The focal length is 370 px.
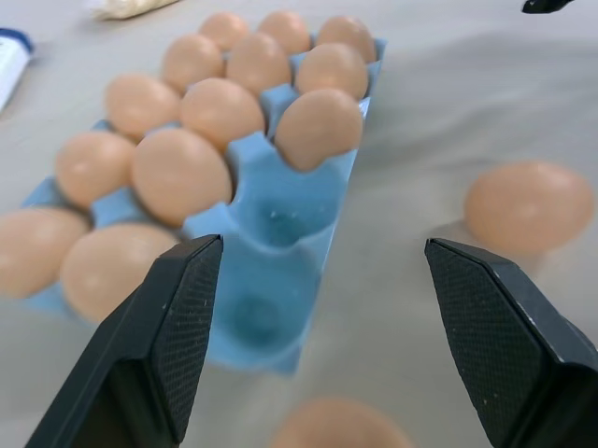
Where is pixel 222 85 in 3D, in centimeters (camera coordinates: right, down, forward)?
(-3.6, -6.7, 17.6)

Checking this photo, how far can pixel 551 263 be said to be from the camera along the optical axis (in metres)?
0.165

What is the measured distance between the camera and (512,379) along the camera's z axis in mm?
66

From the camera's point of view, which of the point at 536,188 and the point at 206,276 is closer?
the point at 206,276

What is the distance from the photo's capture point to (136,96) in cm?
18.6

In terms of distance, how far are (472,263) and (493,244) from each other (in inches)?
3.51

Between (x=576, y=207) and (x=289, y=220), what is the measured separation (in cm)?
11.4

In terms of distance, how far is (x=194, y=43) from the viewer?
214 mm

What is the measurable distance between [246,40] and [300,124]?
0.077m

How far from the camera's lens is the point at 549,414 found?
2.40 inches

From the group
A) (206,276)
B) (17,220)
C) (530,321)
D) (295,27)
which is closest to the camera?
(530,321)

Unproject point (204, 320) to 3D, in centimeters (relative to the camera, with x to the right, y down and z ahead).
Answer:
(-2.2, 2.3, 8.7)

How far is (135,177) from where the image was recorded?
15.0cm

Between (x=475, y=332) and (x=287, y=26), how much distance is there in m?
0.222

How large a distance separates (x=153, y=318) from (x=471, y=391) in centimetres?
6.6

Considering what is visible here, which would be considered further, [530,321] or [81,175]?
[81,175]

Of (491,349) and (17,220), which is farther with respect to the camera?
(17,220)

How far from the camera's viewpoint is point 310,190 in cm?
16.6

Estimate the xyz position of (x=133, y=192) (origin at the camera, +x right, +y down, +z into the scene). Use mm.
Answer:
(-69, -14, 153)

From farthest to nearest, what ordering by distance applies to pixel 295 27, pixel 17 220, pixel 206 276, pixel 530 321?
1. pixel 295 27
2. pixel 17 220
3. pixel 206 276
4. pixel 530 321

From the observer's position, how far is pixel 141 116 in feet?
0.607

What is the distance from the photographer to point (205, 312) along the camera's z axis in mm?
87

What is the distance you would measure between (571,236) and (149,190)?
6.60 inches
